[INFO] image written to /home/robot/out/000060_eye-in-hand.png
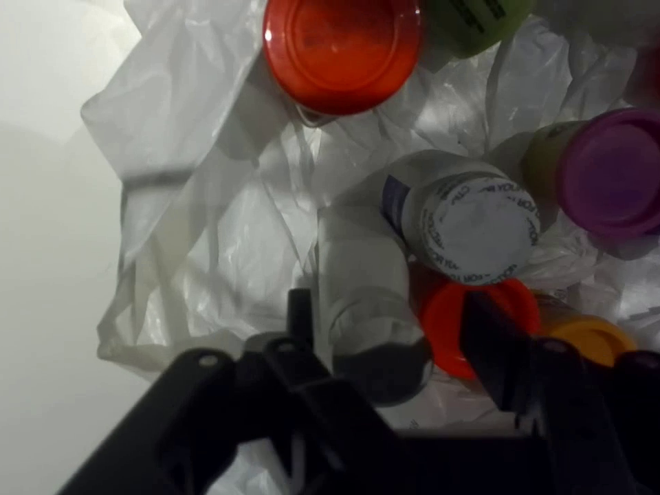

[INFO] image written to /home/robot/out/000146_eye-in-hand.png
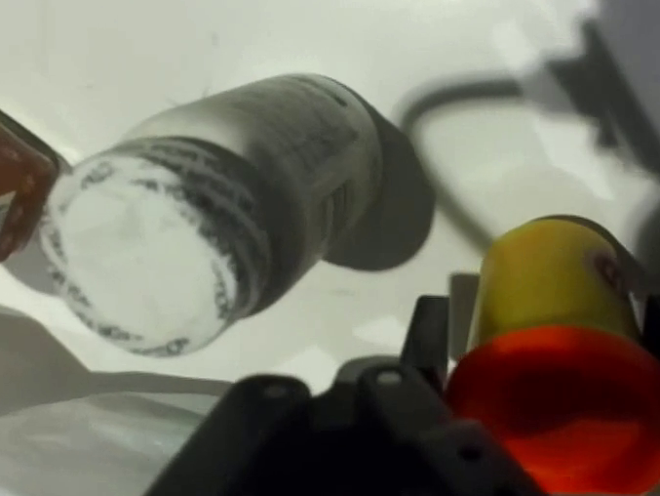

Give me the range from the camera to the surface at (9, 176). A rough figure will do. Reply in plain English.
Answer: The depth is 227 millimeters.
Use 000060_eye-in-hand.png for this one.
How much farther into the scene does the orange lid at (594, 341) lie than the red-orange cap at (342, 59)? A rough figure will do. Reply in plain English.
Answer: It's 97 millimeters deeper.
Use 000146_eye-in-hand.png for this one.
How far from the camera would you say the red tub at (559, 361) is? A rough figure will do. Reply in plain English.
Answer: It's 134 millimeters away.
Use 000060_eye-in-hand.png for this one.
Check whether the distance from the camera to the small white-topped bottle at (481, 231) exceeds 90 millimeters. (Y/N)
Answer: Y.
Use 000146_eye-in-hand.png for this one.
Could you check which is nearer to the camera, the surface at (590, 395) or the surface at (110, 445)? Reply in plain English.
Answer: The nearer one is the surface at (590, 395).
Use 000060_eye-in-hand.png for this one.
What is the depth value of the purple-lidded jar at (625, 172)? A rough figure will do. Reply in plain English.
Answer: 211 millimeters or so.
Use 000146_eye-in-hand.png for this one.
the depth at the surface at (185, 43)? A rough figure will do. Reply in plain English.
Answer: The depth is 211 millimeters.
